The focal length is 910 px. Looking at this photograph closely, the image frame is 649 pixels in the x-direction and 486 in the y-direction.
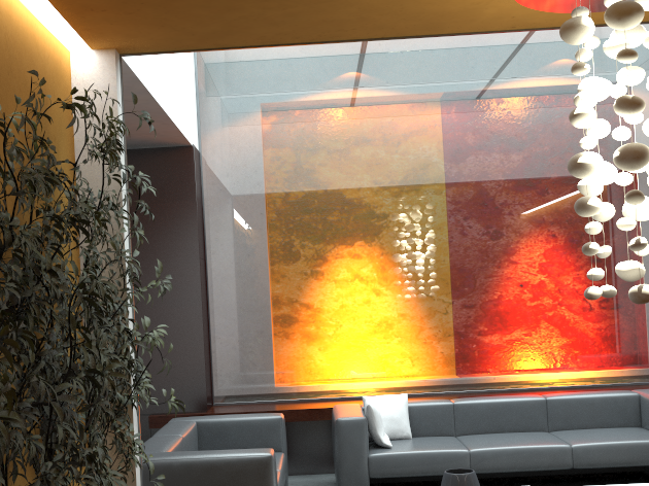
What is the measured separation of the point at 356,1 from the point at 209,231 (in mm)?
4451

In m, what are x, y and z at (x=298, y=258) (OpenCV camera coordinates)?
(-0.25, 0.15, 8.64)

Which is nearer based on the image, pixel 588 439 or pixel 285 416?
pixel 588 439

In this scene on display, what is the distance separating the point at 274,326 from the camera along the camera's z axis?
28.2 ft

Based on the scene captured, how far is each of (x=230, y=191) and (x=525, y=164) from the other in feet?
9.18

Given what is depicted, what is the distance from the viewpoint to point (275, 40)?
200 inches

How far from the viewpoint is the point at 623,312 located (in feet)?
28.4

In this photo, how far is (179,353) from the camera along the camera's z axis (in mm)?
8103

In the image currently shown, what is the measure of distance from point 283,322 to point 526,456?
9.00ft

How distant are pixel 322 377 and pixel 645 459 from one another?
2.99 metres

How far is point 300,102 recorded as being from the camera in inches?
344

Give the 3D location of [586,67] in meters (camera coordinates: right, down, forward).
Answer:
(1.14, -0.76, 4.08)

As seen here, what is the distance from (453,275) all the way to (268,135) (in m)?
2.20

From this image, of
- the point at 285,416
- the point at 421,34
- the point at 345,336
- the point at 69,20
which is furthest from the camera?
the point at 345,336

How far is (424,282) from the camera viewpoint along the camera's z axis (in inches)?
340

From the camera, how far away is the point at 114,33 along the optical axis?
15.6 ft

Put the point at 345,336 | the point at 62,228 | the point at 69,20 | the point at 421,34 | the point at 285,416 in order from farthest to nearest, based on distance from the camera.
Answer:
the point at 345,336 → the point at 285,416 → the point at 421,34 → the point at 69,20 → the point at 62,228

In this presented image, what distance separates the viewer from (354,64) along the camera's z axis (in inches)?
345

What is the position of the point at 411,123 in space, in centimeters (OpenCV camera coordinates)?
(82, -113, 874)

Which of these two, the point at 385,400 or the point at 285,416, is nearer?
the point at 385,400

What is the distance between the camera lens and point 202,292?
27.1 feet

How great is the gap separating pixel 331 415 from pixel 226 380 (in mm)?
1168

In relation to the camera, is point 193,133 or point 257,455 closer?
point 257,455
